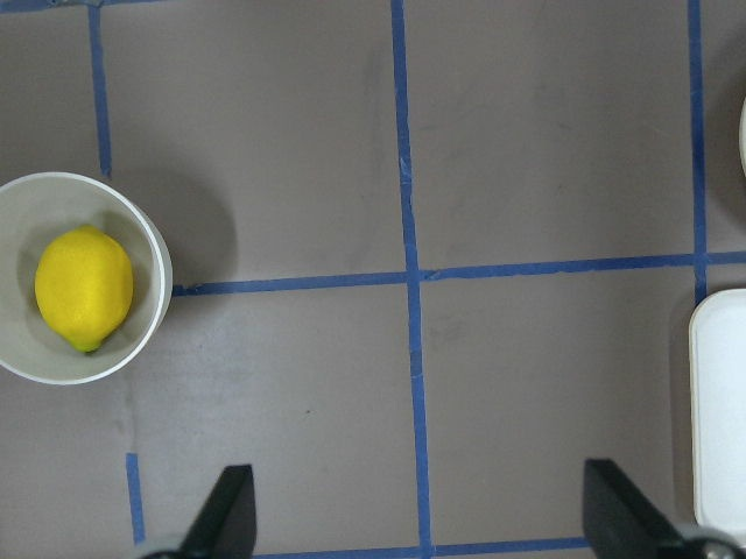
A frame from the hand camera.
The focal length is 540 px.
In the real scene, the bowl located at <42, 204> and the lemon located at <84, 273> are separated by 2.5 inches, point to point.
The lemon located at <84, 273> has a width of 2.9 inches.
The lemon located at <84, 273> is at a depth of 15.7 inches.
